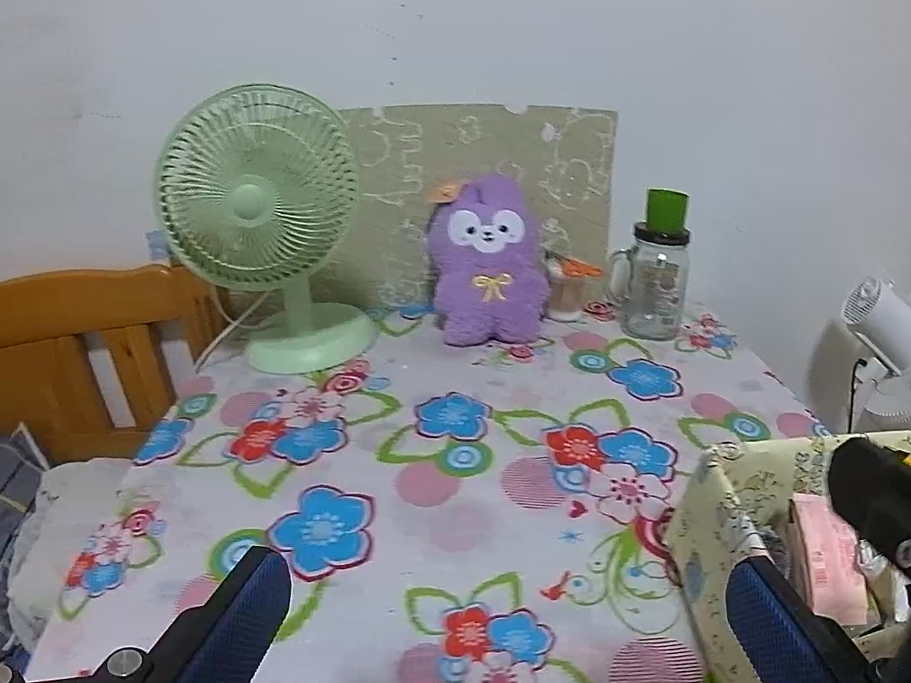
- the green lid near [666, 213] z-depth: 23.0 in
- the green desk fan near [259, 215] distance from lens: 17.1 in
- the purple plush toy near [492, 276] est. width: 5.4 in
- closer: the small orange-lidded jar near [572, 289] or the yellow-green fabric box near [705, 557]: the yellow-green fabric box
